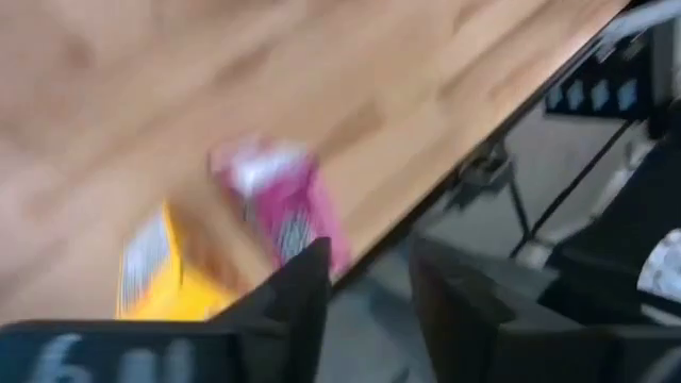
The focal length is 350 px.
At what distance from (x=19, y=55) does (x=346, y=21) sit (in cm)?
22.9

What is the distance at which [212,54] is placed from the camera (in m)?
0.26

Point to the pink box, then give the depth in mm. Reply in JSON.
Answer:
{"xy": [282, 207], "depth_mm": 178}

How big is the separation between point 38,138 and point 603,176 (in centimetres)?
290.0

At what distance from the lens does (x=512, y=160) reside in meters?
0.38

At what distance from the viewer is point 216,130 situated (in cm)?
27.0

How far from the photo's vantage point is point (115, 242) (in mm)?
254

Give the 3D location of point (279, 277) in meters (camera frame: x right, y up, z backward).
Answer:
(-0.014, -0.018, -0.076)

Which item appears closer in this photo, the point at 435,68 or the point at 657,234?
the point at 435,68

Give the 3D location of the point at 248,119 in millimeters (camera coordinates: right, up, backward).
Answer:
(-77, 61, -281)

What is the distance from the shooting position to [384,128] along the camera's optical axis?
0.35 metres

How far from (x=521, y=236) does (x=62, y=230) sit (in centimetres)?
224.2

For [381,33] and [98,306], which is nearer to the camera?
[98,306]

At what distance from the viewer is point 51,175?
0.23 meters

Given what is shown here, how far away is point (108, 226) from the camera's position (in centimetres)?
24.9

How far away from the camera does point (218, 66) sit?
260 millimetres

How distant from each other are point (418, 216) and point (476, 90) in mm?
162

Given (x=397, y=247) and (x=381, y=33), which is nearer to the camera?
(x=381, y=33)
